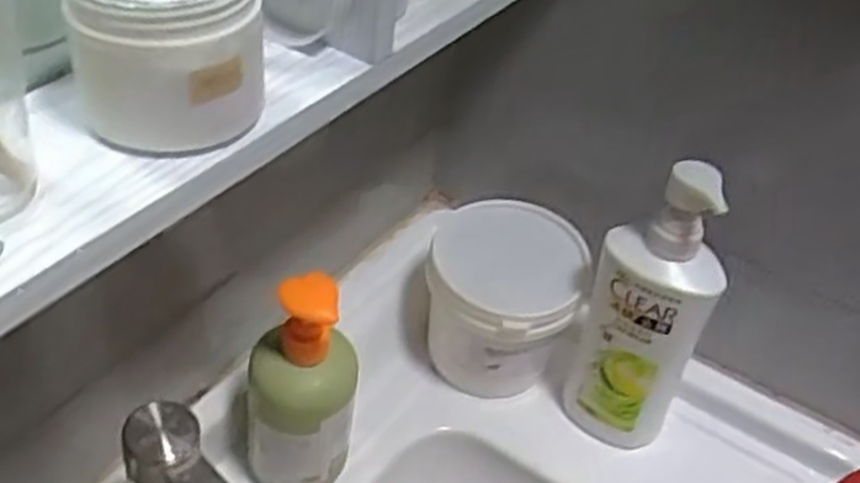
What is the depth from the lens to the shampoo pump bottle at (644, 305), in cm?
65.8
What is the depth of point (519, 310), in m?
0.675
